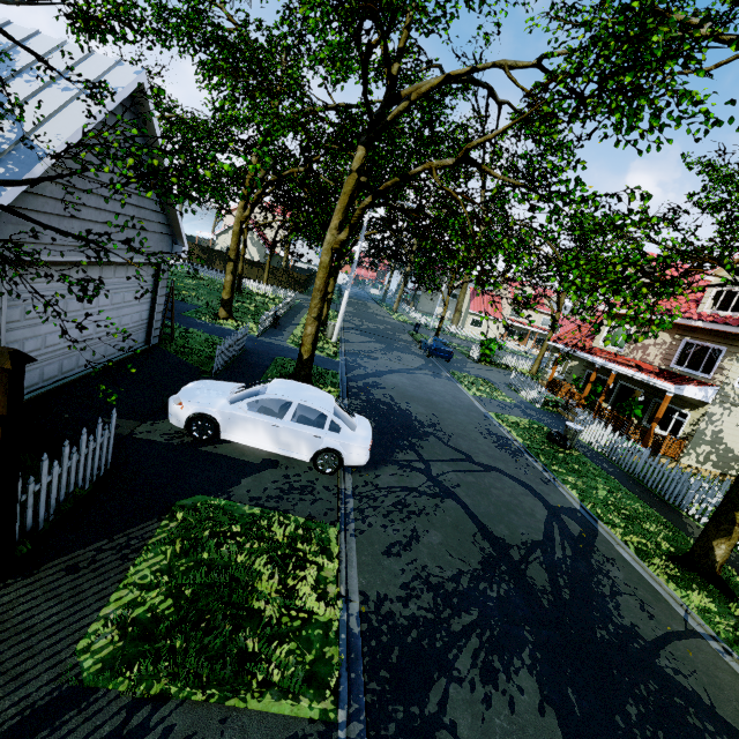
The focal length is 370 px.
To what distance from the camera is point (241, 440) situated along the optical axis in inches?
312

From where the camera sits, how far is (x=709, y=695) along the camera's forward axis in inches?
218

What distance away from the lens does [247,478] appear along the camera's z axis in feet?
23.7

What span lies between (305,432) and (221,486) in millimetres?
1966

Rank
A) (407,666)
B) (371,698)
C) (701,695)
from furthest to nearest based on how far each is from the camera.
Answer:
(701,695) → (407,666) → (371,698)

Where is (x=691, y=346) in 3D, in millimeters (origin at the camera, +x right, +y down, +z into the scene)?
(14659, -1026, 16844)

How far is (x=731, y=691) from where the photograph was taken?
18.9ft

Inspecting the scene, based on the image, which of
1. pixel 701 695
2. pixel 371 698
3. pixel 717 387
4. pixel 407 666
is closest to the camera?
pixel 371 698

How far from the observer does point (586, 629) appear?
609cm

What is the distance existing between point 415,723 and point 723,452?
18957 millimetres

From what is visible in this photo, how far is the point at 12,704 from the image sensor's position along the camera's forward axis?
10.6 ft

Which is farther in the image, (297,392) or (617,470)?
(617,470)

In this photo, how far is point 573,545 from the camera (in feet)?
27.6

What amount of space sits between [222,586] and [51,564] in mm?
2059

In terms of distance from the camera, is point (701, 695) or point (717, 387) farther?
point (717, 387)

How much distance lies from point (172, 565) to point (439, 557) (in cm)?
440

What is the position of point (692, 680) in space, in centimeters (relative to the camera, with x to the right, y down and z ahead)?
(499, 482, 572)

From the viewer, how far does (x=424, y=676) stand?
4.61 metres

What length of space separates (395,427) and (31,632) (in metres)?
9.44

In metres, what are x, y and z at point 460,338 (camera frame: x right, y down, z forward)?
(11.41, -3.85, 46.50)

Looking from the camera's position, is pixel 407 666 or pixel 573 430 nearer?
pixel 407 666

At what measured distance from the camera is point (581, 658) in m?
5.51

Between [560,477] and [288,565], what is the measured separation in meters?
9.94
